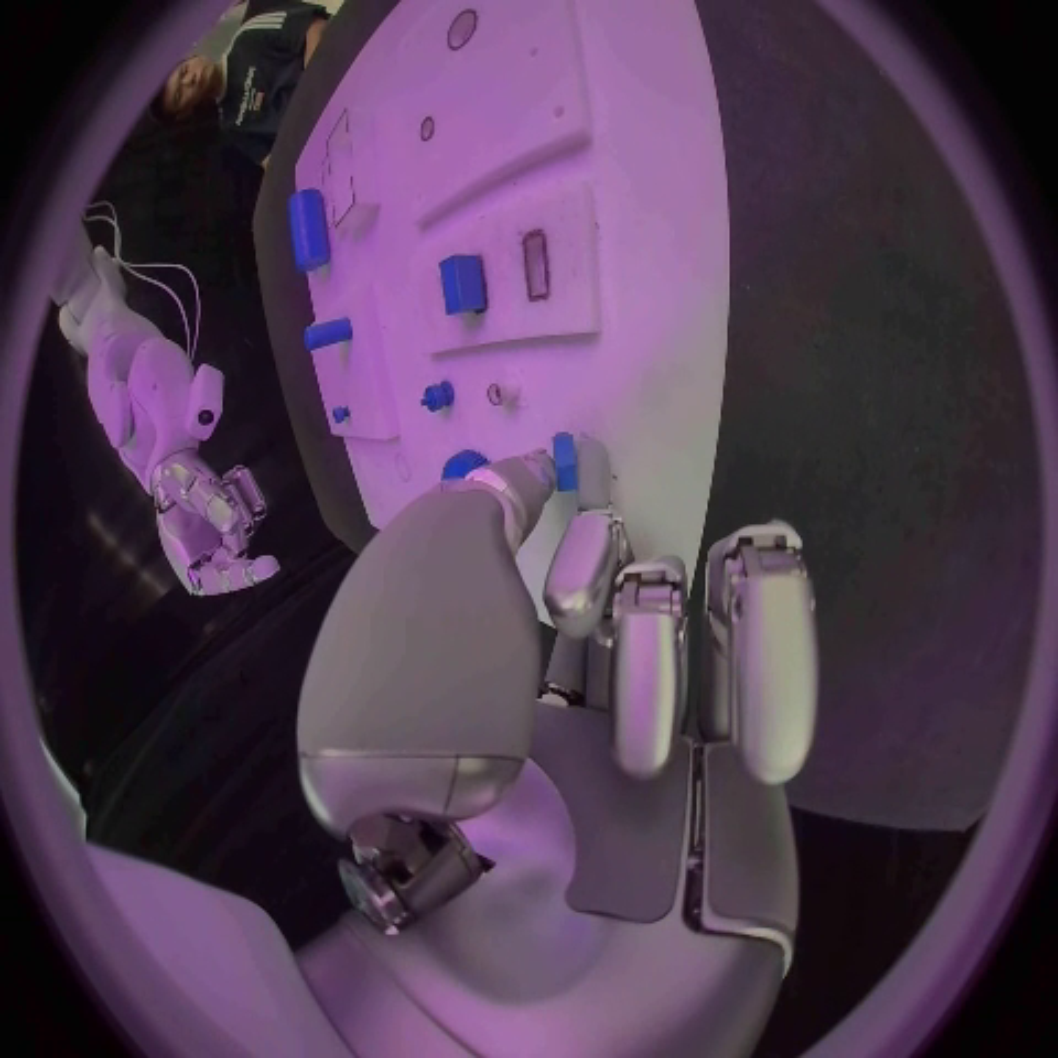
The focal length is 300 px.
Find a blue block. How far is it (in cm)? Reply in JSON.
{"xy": [461, 276], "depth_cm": 11.9}
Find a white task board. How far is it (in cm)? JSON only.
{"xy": [616, 342], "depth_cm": 11.7}
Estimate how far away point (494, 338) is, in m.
0.142
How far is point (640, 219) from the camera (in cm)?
8.8
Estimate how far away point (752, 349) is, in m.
0.088
